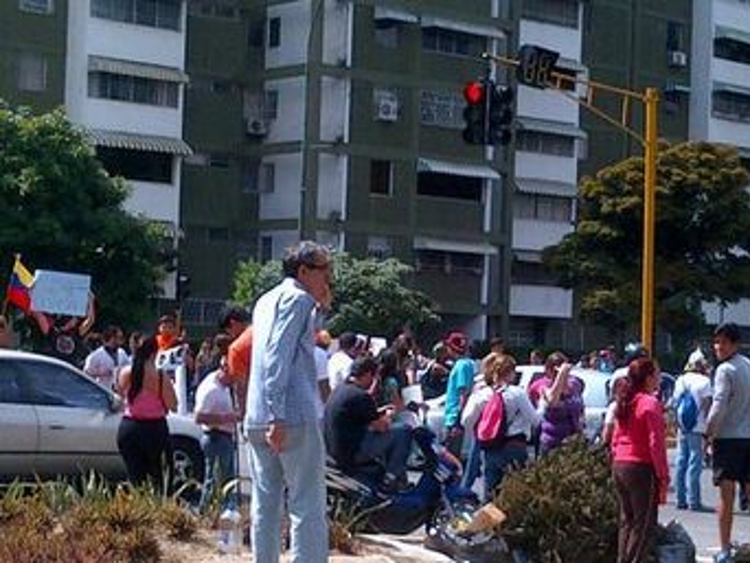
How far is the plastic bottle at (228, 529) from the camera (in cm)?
1246.1
